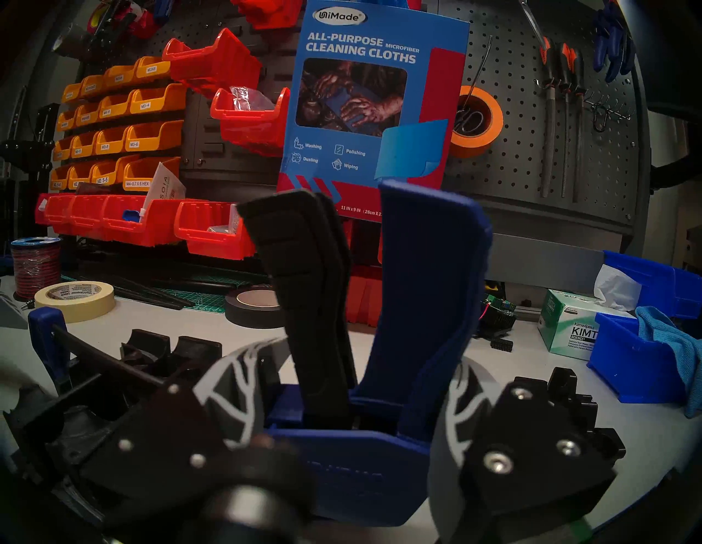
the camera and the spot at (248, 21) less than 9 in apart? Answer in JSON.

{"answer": false}

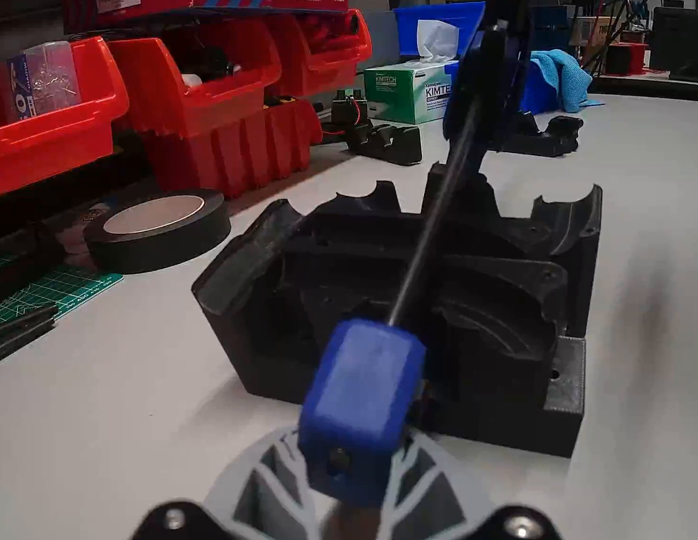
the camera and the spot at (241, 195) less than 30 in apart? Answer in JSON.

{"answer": true}

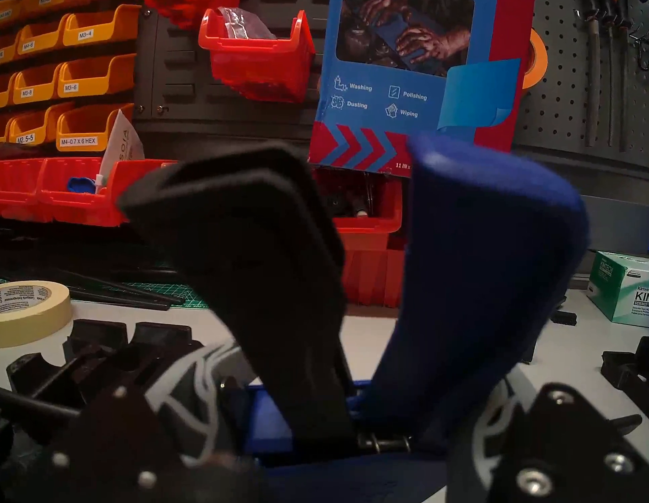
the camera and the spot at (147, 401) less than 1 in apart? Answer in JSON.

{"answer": false}

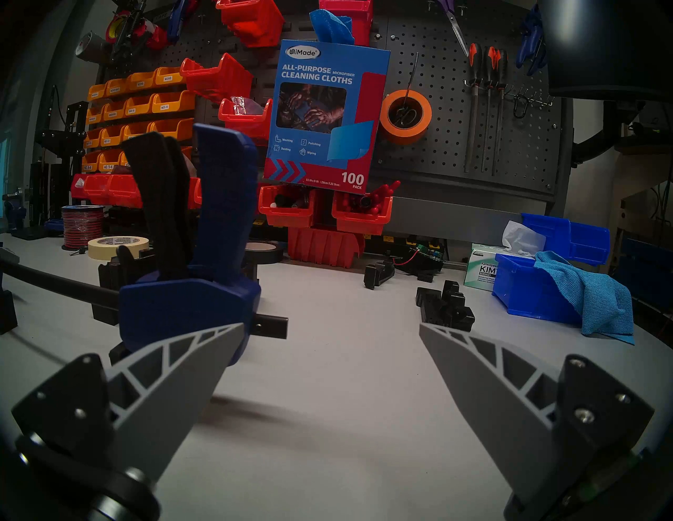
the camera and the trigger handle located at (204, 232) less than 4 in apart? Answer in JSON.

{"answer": false}

